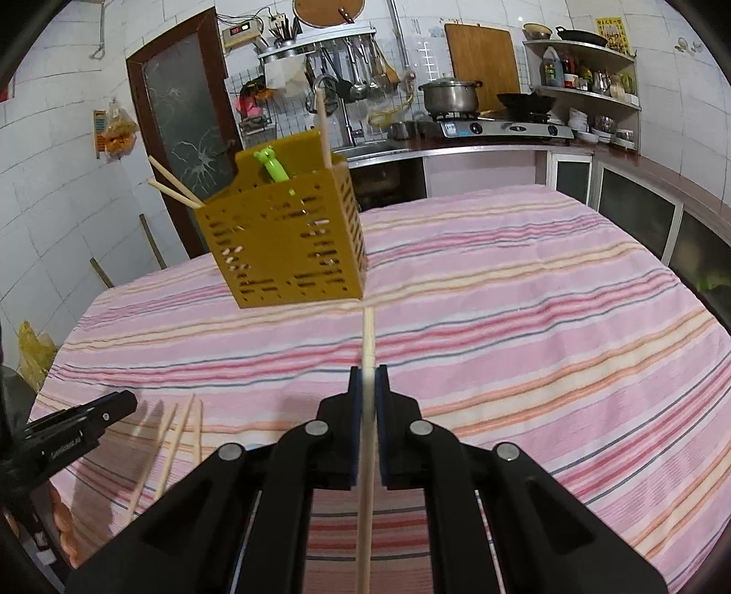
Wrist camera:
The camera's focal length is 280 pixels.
Query: Depth ordering question: pixel (218, 161) in front of pixel (272, 466) relative to the camera?
Result: no
Query: Depth ordering question: pixel (135, 322) in front of pixel (297, 109) relative to the camera?
Result: yes
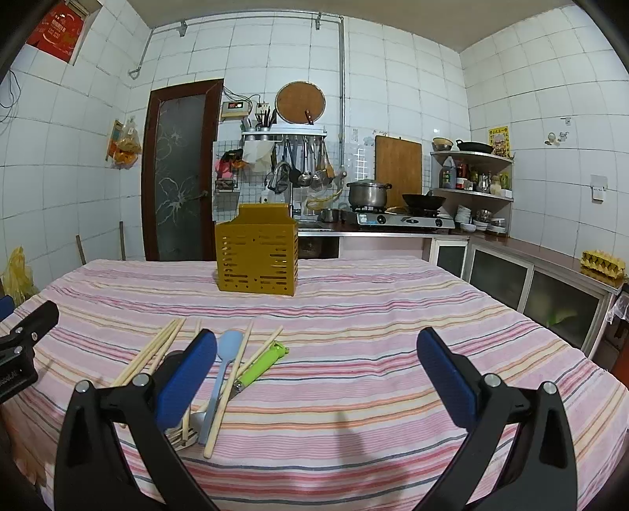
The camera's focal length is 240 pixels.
Query: Depth ordering question: pixel (119, 341) in front of pixel (447, 95) relative to the camera?
Result: yes
Query: Depth ordering question: pixel (350, 145) in front of pixel (317, 466) relative to the camera?
Result: no
